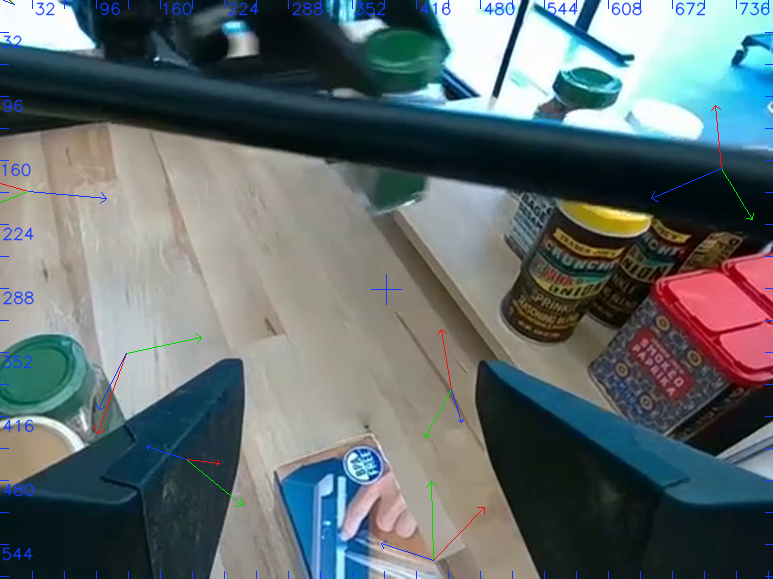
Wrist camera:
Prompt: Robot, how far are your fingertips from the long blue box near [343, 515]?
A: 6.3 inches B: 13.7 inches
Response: A

